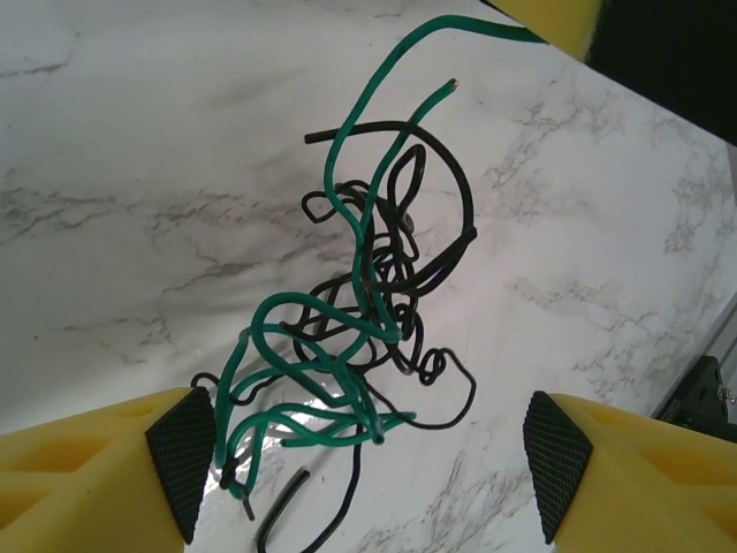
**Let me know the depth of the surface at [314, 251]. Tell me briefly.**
It's roughly 17.1 cm from the lens.

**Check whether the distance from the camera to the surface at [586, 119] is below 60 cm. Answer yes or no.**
Yes

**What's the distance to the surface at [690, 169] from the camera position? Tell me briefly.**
That's 38.7 cm.

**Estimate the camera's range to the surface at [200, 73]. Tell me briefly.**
Roughly 14.8 cm.

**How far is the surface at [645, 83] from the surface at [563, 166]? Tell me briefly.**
21.6 cm

